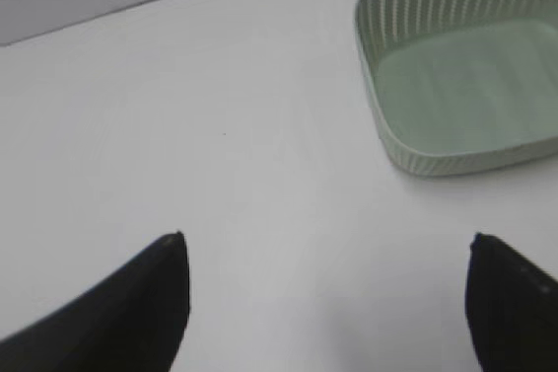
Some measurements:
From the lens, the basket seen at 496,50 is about 44 cm away.
